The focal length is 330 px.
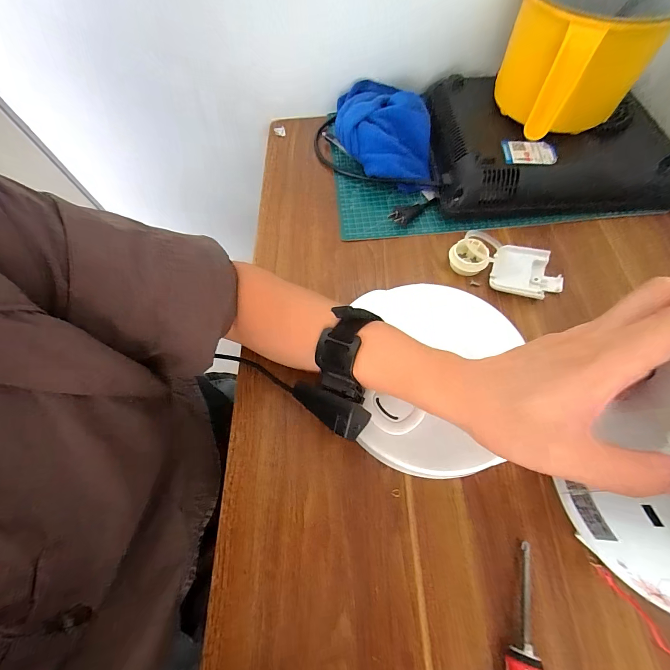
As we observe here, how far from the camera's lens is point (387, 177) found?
468 mm

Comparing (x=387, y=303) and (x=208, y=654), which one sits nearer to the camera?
(x=208, y=654)

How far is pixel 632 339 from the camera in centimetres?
17.3

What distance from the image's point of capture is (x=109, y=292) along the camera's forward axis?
222 mm

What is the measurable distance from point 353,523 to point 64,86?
74.2cm

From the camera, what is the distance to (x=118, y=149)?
0.627m

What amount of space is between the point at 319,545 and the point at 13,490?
0.219 meters

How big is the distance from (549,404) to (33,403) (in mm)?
282

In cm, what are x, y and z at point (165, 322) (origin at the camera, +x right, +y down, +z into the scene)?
(-12.8, -1.0, 25.2)

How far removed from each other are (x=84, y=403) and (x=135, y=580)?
134 mm

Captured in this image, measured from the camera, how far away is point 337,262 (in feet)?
1.424

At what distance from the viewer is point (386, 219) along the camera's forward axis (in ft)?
1.487

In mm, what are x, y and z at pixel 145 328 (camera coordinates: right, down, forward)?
(-141, -5, 249)

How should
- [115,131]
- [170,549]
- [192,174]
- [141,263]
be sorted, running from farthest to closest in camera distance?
[192,174] → [115,131] → [170,549] → [141,263]

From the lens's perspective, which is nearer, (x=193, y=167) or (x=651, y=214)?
(x=651, y=214)

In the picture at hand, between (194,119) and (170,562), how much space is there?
598mm

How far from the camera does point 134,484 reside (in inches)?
10.28

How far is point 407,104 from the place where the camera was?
18.53 inches

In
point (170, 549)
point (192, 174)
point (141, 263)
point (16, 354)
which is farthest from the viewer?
point (192, 174)

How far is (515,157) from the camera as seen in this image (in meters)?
0.428

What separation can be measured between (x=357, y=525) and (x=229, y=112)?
1.933 ft

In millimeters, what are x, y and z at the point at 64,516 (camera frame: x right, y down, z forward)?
(-168, 113, 208)

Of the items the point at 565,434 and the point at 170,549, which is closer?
the point at 565,434
